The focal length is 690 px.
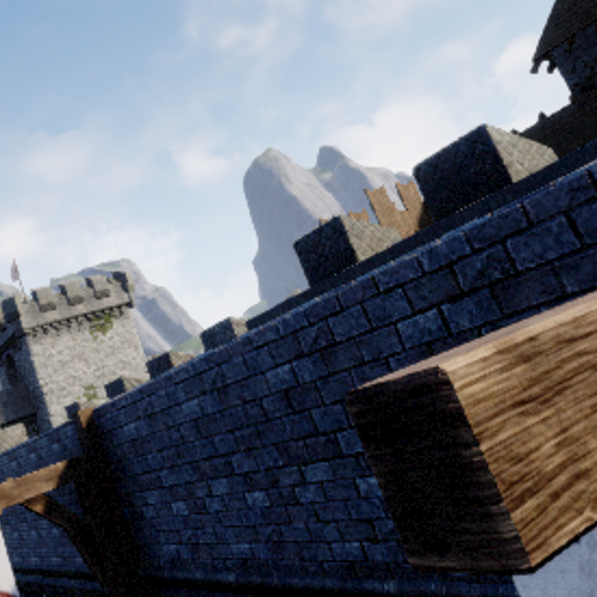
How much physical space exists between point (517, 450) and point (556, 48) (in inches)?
1414

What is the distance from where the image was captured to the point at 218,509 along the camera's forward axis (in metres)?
8.50

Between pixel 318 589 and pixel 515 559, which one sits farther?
pixel 318 589

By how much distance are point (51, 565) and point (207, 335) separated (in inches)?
226

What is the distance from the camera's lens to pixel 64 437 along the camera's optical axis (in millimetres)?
11835

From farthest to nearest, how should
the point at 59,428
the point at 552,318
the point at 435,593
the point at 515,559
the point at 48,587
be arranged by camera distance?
the point at 48,587 > the point at 59,428 > the point at 435,593 > the point at 552,318 > the point at 515,559

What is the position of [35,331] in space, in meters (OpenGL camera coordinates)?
(-21.23, -2.65, -53.03)

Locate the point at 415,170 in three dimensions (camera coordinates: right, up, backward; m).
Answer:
(1.61, 1.91, -10.61)

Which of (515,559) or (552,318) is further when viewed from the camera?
(552,318)

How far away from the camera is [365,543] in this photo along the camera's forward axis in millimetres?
6691

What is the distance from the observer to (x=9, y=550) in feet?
53.0

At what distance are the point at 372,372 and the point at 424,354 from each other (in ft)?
1.95

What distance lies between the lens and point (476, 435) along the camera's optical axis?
120 cm

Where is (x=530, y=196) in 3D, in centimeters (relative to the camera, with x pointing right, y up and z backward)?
(143, 67, -479)

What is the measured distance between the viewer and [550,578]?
69.9 inches

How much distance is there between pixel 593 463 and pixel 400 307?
441 cm

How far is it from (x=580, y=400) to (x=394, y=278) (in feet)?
14.3

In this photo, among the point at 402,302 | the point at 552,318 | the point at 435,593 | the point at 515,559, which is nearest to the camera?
the point at 515,559

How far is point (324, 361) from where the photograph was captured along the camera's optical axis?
6.53 metres

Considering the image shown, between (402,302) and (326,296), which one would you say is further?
(326,296)

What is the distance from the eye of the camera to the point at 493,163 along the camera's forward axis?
972 cm

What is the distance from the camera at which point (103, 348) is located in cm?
5654

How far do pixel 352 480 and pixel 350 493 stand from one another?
0.15 m
